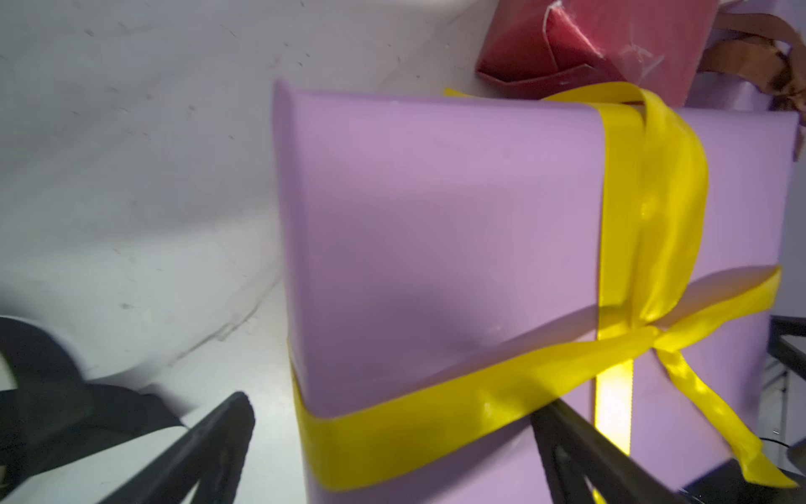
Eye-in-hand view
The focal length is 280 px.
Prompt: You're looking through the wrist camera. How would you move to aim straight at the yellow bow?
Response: 33 millimeters to the right, 22 millimeters up

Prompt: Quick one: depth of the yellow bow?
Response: Roughly 77 millimeters

